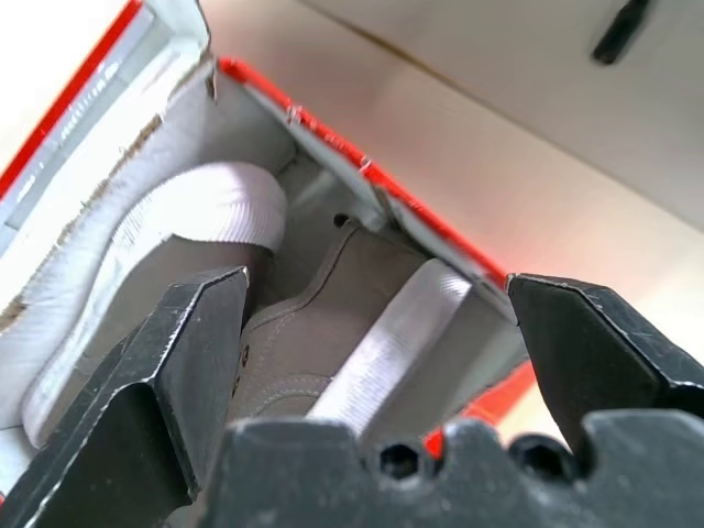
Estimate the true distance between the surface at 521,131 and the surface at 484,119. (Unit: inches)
0.7 in
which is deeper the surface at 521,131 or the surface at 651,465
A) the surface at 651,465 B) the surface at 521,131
B)
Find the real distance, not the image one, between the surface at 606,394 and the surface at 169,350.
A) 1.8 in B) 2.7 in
B)
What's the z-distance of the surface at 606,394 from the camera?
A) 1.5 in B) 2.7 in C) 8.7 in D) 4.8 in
B)
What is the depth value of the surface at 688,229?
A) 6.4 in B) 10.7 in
A)
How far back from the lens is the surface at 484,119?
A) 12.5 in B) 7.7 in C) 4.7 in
B)
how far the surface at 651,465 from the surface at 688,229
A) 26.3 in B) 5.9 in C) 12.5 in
B)
